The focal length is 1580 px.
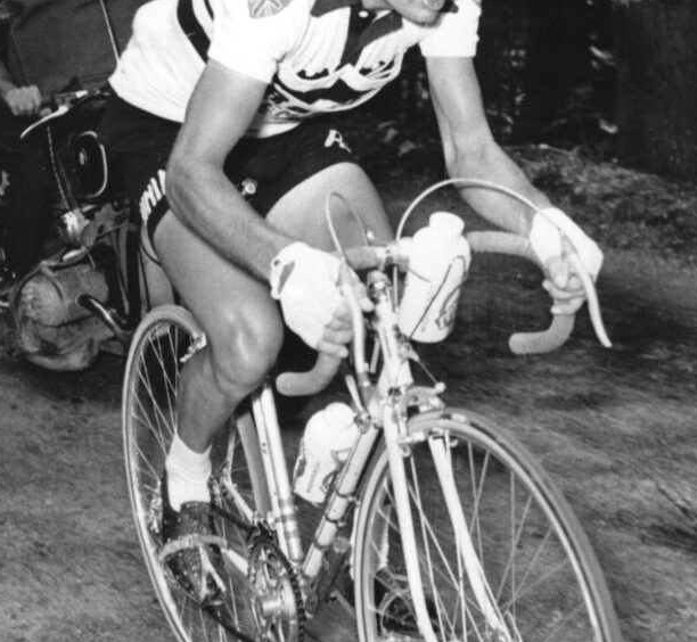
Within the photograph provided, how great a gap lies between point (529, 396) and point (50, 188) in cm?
216

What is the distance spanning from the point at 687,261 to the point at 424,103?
3.14 meters

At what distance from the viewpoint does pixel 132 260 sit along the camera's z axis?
5.74m

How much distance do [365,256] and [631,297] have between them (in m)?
4.22

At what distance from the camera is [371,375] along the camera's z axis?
3962 millimetres

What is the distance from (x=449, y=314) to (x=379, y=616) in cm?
77

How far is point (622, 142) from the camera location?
891 cm

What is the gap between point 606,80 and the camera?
381 inches

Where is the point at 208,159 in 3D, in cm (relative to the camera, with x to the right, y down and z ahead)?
(-30, -35, 344)

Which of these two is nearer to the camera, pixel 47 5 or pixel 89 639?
pixel 89 639

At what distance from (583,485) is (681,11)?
382 cm

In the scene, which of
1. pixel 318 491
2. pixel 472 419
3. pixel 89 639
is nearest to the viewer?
pixel 472 419

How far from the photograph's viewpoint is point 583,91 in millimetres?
9793

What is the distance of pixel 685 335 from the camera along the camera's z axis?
263 inches

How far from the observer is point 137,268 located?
572 cm

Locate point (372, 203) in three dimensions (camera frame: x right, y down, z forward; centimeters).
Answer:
(6, -30, 406)

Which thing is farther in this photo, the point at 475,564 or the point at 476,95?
the point at 476,95

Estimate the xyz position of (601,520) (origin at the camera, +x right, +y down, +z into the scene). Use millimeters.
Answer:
(798, 629, 4976)

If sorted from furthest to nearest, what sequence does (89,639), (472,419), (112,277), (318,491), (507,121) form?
(507,121) > (112,277) > (89,639) > (318,491) > (472,419)

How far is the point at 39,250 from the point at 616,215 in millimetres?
3206

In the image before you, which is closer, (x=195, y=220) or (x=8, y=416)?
(x=195, y=220)

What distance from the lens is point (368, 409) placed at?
3.38 meters

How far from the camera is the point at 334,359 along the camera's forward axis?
3235mm
